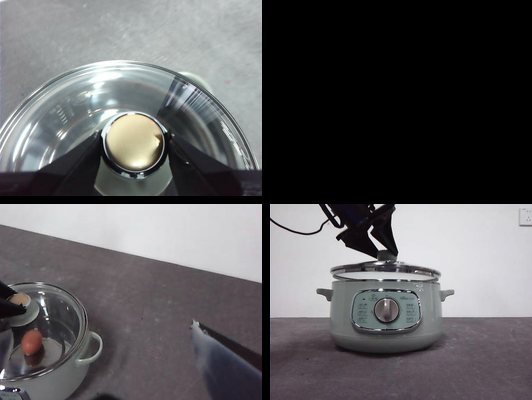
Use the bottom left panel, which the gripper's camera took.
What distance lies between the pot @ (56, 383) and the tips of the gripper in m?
0.374 m.
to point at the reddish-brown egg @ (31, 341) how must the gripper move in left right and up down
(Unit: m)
Left: 0.142 m, down: 0.248 m.
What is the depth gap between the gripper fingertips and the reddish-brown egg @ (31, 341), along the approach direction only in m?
0.340 m.
